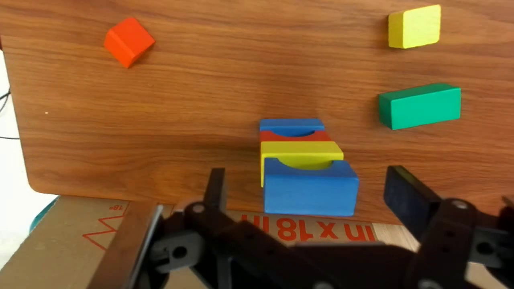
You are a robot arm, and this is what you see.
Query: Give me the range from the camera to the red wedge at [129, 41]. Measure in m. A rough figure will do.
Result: It's 0.26 m away.
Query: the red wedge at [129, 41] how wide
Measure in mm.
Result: Best guess: 38 mm.
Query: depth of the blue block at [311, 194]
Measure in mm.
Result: Depth: 192 mm.
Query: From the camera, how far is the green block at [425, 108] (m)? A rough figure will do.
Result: 0.26 m from the camera.
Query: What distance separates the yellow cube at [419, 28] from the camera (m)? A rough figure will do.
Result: Looks like 0.24 m.
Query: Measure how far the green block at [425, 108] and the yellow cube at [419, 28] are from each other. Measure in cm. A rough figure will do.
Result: Best guess: 7 cm.
